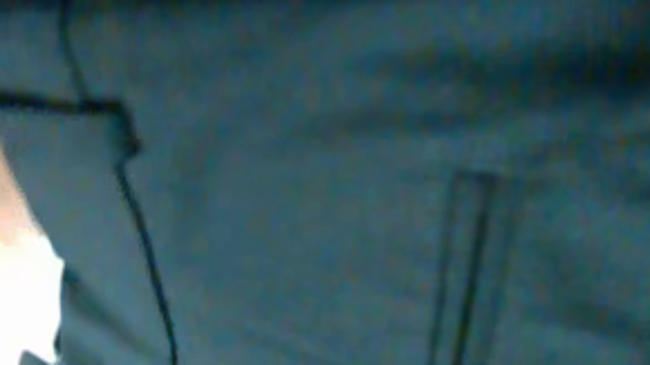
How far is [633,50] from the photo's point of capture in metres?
0.120

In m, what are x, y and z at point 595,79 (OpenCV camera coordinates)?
(0.043, -0.016, 0.122)

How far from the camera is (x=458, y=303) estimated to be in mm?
147

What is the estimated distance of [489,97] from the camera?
5.03 inches

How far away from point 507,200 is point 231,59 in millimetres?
58

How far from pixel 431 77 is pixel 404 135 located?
0.012 m

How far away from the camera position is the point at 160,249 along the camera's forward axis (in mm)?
182

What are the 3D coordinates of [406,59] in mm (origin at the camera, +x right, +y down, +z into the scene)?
(14, -21, 129)

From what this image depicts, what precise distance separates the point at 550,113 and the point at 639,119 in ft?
0.046

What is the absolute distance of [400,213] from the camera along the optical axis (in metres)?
0.144

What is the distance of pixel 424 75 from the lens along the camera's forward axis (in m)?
0.130

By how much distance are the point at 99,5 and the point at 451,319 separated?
0.311ft

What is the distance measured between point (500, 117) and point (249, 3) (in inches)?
1.94

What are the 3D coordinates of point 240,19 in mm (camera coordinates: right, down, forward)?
(-16, -30, 137)

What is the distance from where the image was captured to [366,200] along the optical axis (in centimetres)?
14.6

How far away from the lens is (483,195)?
0.136m

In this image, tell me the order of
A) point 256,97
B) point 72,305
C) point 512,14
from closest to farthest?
point 512,14, point 256,97, point 72,305

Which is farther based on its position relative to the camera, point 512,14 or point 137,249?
point 137,249

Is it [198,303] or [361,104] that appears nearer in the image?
[361,104]

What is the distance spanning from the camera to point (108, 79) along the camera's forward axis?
0.503 ft

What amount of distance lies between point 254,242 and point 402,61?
0.188 ft

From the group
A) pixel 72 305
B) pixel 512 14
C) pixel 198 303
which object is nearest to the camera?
pixel 512 14

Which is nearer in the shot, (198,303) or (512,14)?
(512,14)
